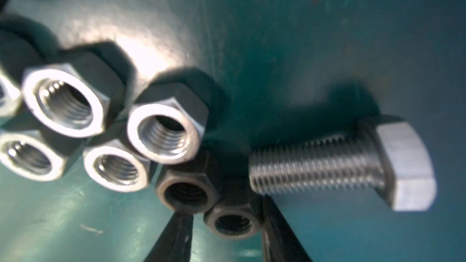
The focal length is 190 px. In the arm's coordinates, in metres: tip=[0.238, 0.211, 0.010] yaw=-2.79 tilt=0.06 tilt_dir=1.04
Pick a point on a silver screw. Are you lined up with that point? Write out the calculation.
Silver screw: pixel (382, 159)
Where the gripper would land: (231, 215)
Error right in the image ≈ 0.042 m
Error up in the image ≈ 0.052 m
Image right, in the arm's axes = (cos(yaw), sin(yaw)) = (cos(-2.79), sin(-2.79)) = (-0.939, -0.344)
Image up, in the arm's axes = (-sin(yaw), cos(yaw)) = (0.344, -0.939)
Move = error right × image right + error up × image up = 0.042 × (-0.939, -0.344) + 0.052 × (0.344, -0.939) = (-0.022, -0.063) m
New position = tip + move = (0.238, 0.211) + (-0.022, -0.063) = (0.216, 0.148) m
Distance to move = √((-0.022)² + (-0.063)²) = 0.067 m
Lined up (within 0.02 m)? 0.067 ≥ 0.02, so no
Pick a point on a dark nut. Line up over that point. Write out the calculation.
Dark nut: pixel (191, 200)
Where the gripper would land: (231, 215)
Error right in the image ≈ -0.016 m
Error up in the image ≈ 0.020 m
Image right, in the arm's axes = (cos(yaw), sin(yaw)) = (cos(-2.79), sin(-2.79)) = (-0.939, -0.344)
Image up, in the arm's axes = (-sin(yaw), cos(yaw)) = (0.344, -0.939)
Move = error right × image right + error up × image up = -0.016 × (-0.939, -0.344) + 0.020 × (0.344, -0.939) = (0.022, -0.013) m
New position = tip + move = (0.238, 0.211) + (0.022, -0.013) = (0.260, 0.198) m
Distance to move = √(0.022² + (-0.013)²) = 0.026 m
Lined up to begin with (within 0.02 m)? 0.026 ≥ 0.02, so no
